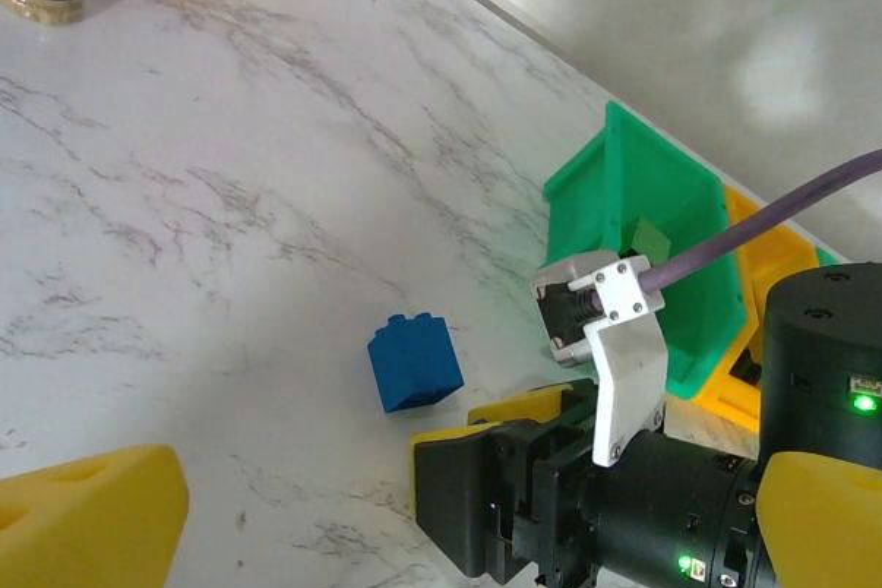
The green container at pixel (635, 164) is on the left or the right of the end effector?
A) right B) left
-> A)
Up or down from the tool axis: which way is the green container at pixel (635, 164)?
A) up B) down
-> B)
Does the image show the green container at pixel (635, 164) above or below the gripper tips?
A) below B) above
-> B)
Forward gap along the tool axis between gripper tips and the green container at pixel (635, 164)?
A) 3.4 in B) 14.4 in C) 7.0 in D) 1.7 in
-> B)
